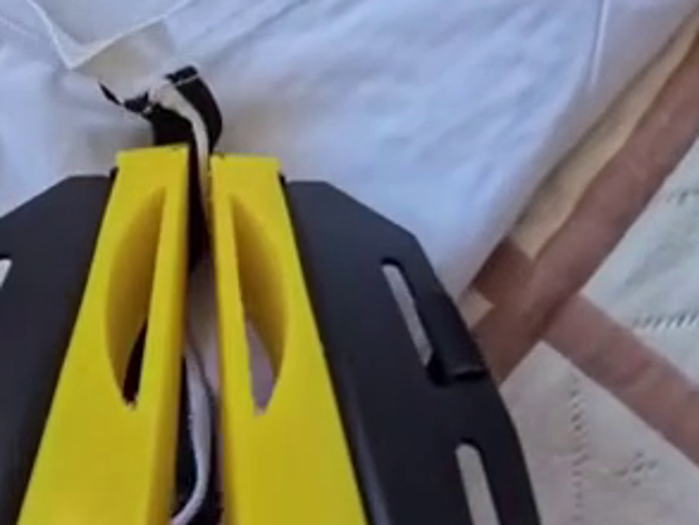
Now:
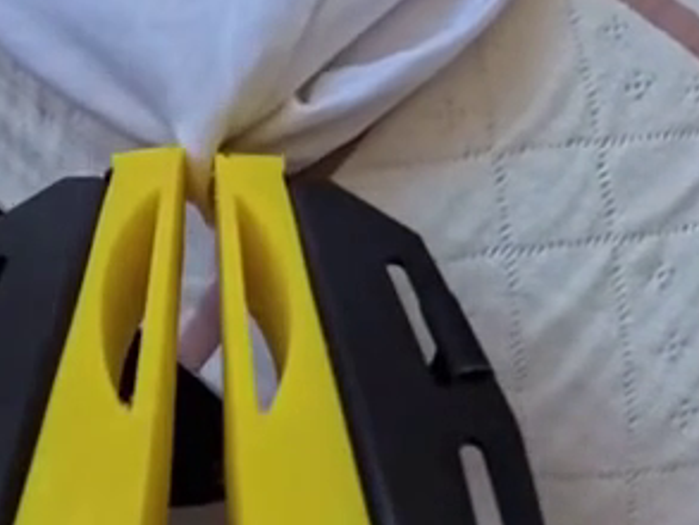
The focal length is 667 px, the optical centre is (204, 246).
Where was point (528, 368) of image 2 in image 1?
out of view
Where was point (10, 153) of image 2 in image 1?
hidden
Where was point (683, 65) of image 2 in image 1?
out of view
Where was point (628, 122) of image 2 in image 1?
out of view
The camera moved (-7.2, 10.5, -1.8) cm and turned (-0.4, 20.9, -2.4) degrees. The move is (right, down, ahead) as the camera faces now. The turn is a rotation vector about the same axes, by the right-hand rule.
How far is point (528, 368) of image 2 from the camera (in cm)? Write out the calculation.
In image 1: out of view, so can't triangulate
Depth by eye ~ 15.5 cm
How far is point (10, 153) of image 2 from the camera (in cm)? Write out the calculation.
In image 1: hidden, so can't triangulate
Depth by eye ~ 22.0 cm
